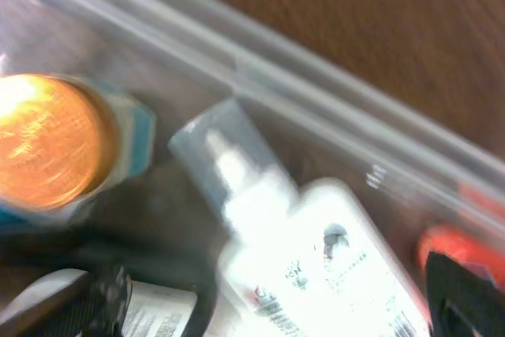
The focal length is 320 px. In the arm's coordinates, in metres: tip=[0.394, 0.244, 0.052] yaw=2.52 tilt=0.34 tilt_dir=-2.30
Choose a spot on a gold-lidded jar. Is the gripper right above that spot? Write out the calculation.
Gold-lidded jar: pixel (49, 155)
Going straight down, the gripper lands at: (262, 246)
Error right in the picture ≈ -0.063 m
Error up in the picture ≈ 0.036 m
Picture right, in the arm's axes = (cos(yaw), sin(yaw)) = (cos(2.52), sin(2.52)) = (-0.813, 0.582)
Picture up, in the arm's axes = (-sin(yaw), cos(yaw)) = (-0.582, -0.813)
Move = error right × picture right + error up × picture up = -0.063 × (-0.813, 0.582) + 0.036 × (-0.582, -0.813) = (0.030, -0.066) m
Target = tip + move = (0.394, 0.244) + (0.030, -0.066) = (0.424, 0.178) m
Length of the move = √(0.030² + (-0.066)²) = 0.072 m
Lined up (within 0.02 m)? 0.072 ≥ 0.02, so no
